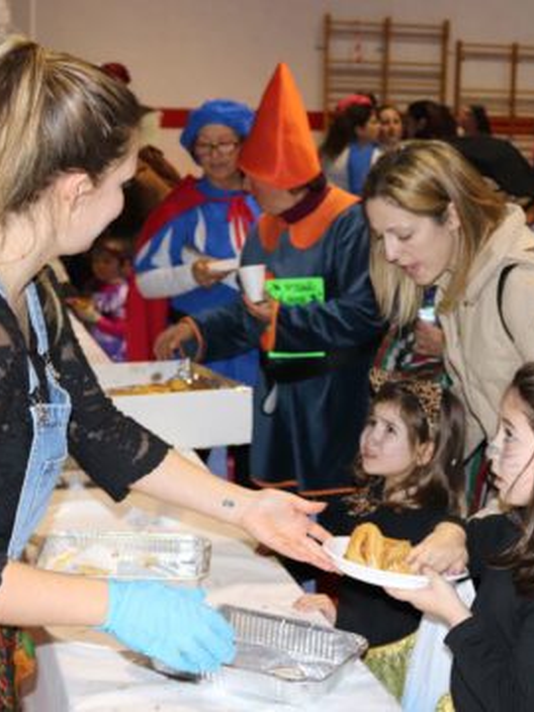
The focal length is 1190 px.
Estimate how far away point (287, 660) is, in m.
1.861
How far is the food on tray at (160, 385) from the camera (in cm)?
348.4
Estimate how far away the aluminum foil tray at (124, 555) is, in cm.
218.6
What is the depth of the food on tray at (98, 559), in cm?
217.0
